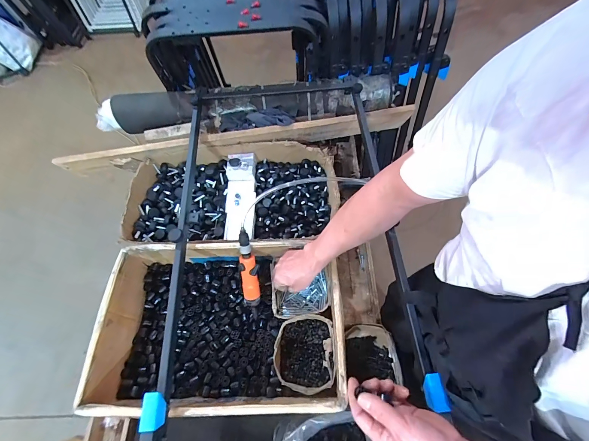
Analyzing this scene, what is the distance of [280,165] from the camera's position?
0.932 m

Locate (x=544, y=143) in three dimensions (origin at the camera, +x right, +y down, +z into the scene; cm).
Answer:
(18.9, -5.8, 21.1)

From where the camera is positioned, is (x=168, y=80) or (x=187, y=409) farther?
(x=168, y=80)

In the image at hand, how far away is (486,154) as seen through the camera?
0.834ft

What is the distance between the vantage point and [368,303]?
82.2cm

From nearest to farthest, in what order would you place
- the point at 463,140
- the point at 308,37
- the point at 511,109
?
the point at 511,109, the point at 463,140, the point at 308,37

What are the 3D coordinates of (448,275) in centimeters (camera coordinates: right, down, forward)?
(22.6, 8.0, 41.0)

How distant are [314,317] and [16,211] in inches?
87.01

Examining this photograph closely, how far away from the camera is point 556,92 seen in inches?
7.68

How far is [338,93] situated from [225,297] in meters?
0.708

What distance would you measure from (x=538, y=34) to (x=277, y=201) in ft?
2.233

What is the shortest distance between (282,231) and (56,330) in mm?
1478

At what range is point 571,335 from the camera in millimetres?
219

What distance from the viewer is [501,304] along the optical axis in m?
0.287

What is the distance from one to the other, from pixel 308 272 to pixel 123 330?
0.458m

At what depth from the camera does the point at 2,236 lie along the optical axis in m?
1.744

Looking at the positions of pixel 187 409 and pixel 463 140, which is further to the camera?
pixel 187 409

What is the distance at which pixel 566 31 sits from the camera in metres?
0.196

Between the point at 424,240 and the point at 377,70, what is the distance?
0.585 m

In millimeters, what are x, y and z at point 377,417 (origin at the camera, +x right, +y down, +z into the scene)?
(116, 274, 390)

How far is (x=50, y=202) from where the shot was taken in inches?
71.52

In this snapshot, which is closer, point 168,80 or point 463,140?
point 463,140

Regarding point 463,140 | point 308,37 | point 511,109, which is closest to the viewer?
point 511,109
